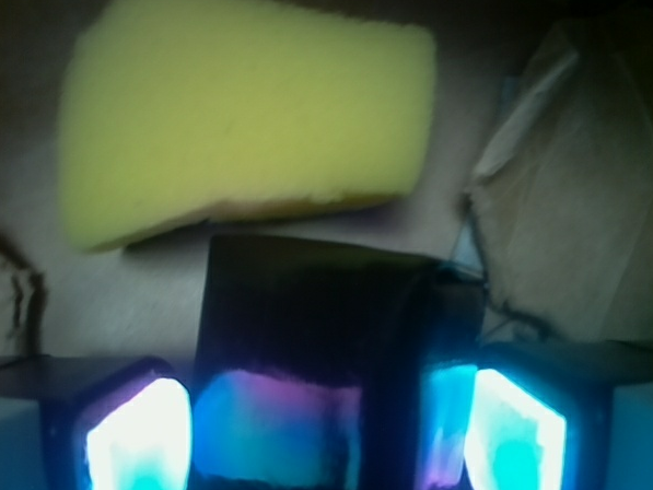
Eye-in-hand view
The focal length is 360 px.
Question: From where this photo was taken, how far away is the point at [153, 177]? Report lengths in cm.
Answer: Estimated at 5 cm.

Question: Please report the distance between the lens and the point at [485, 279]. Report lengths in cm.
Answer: Roughly 8 cm.

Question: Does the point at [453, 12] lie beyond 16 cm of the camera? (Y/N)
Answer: N.

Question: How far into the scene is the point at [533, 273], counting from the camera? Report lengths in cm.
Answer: Estimated at 8 cm.

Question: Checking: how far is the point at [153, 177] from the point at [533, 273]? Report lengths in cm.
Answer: Approximately 8 cm.

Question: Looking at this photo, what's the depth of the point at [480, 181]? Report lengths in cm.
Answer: I'd estimate 7 cm.

